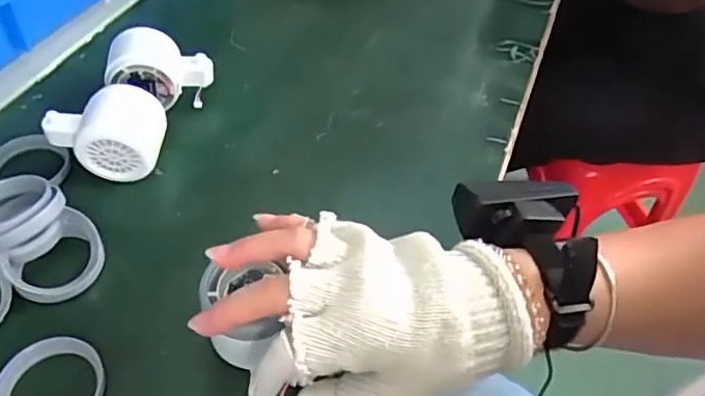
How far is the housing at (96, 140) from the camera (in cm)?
43.6
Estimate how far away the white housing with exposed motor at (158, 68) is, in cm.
48.3
